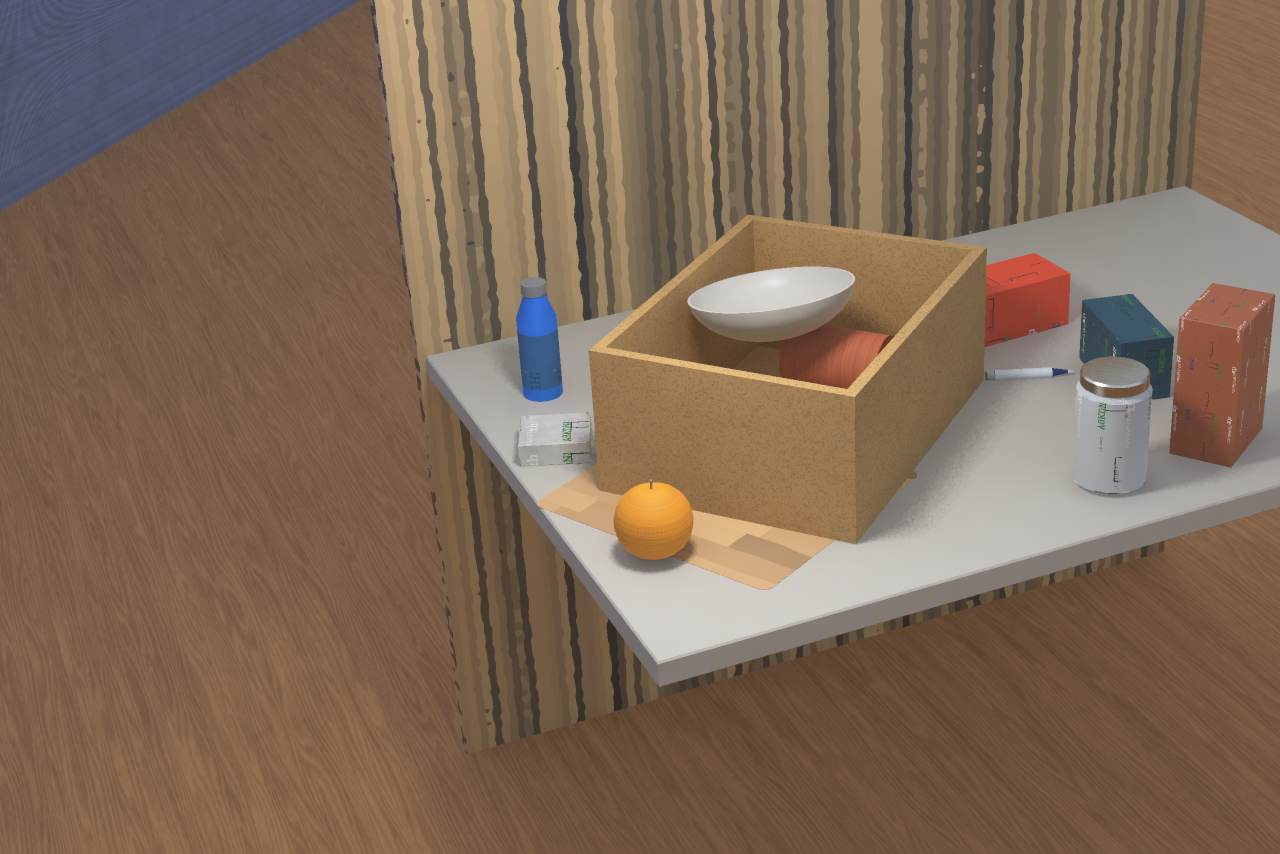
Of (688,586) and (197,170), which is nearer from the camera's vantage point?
(688,586)

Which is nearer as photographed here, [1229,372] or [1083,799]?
[1229,372]

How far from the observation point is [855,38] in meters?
2.54

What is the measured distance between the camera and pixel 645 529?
1.99m

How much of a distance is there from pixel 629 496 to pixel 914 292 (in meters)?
0.51

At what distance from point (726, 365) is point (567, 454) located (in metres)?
0.27

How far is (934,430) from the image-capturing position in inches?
86.94

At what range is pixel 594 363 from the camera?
6.863ft

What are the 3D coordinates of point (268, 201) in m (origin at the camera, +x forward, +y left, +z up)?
(4.746, 0.887, 0.539)

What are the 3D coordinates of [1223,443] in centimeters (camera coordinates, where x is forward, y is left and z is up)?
(212.3, -62.4, -1.8)

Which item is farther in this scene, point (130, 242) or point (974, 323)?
point (130, 242)

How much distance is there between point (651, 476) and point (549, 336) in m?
0.29

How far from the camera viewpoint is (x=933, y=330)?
214.4cm

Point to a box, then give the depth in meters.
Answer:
(1221, 374), 2.090 meters

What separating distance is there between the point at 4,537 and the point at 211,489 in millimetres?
356

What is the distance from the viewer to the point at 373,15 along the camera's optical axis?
7.538 feet

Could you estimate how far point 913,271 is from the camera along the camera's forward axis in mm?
2310

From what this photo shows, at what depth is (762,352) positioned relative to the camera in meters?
2.44
